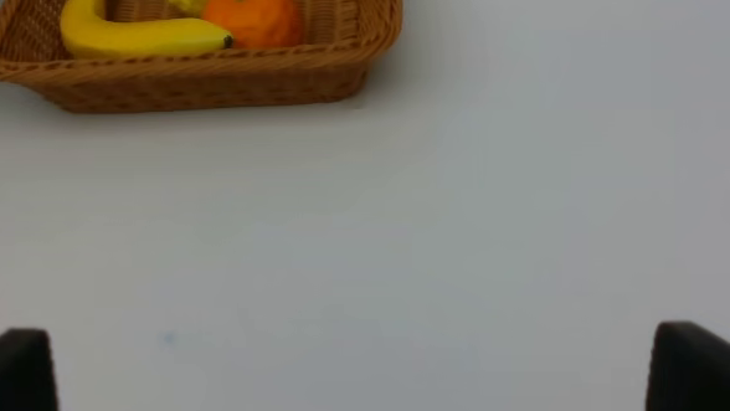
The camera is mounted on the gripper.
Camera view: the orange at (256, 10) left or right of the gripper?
left
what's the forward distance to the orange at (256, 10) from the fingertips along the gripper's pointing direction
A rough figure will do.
17in
